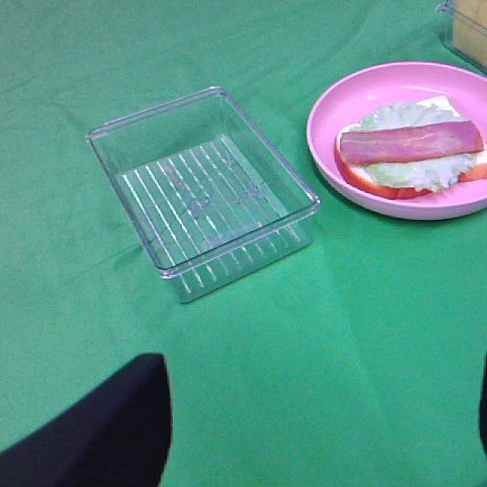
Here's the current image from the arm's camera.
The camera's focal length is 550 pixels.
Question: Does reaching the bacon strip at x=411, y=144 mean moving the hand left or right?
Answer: Right.

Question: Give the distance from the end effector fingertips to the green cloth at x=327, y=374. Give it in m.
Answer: 0.277 meters.

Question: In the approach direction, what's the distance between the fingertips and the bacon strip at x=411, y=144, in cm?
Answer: 39.5 centimeters.

